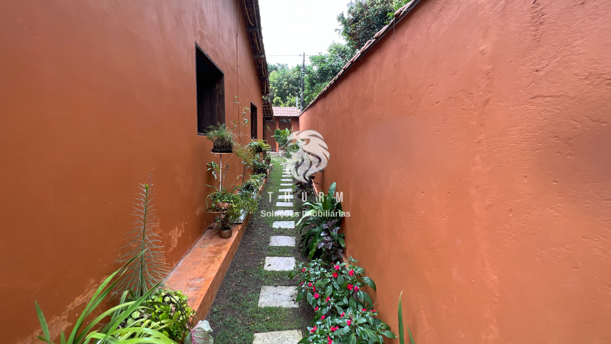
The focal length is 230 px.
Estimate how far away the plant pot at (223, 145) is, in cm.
292.0
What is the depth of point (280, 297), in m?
2.246
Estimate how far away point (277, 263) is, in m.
2.812
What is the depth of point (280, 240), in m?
3.436
